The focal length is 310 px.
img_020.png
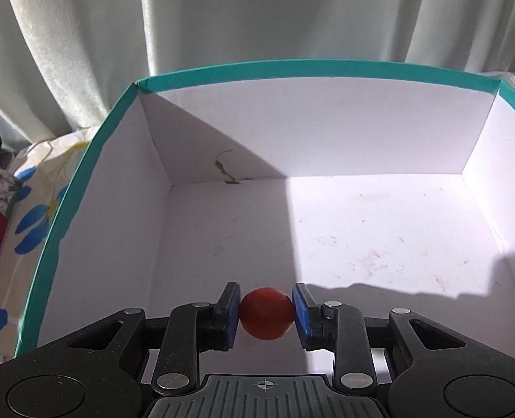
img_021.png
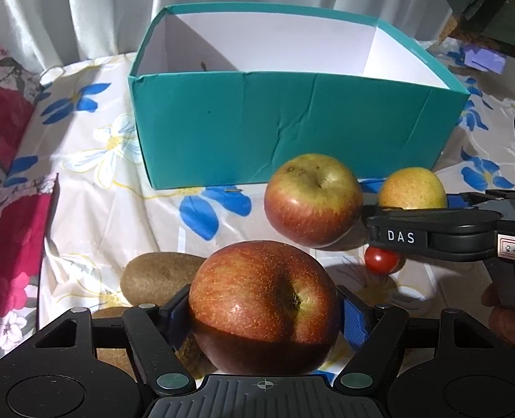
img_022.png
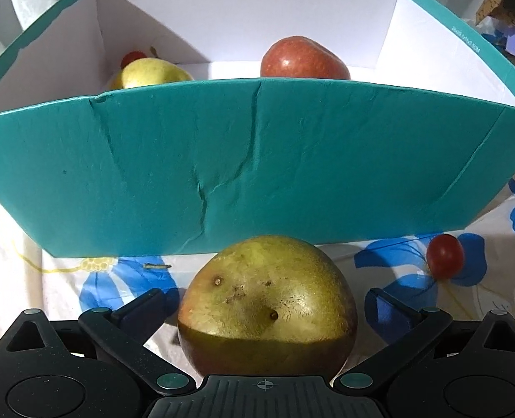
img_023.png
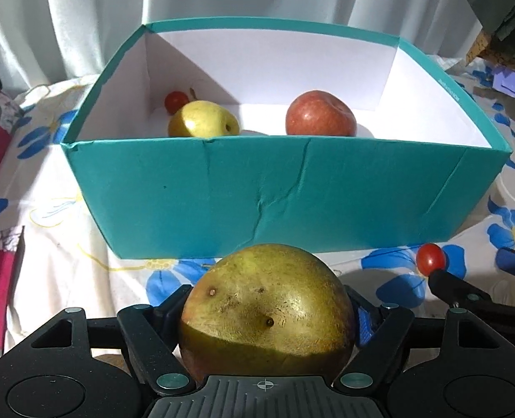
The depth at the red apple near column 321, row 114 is two hundred sixty-one millimetres.
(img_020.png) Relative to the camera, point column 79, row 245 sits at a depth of one hundred thirty-two millimetres.
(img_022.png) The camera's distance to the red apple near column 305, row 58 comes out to one hundred ninety-eight millimetres.
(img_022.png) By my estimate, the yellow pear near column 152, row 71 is one hundred seventy-six millimetres from the camera.
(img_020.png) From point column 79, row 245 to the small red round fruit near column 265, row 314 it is ninety-four millimetres.
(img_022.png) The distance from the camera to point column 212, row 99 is eighty-seven millimetres.
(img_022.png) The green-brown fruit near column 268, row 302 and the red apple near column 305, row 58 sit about one hundred seventy-one millimetres from each other.
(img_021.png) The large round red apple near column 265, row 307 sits one hundred millimetres from the camera.
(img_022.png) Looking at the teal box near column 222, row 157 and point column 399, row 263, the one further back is point column 399, row 263.
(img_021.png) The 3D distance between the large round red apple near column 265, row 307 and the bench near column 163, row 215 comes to one hundred seventy-two millimetres.
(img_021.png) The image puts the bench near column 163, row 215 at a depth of two hundred fifty millimetres.
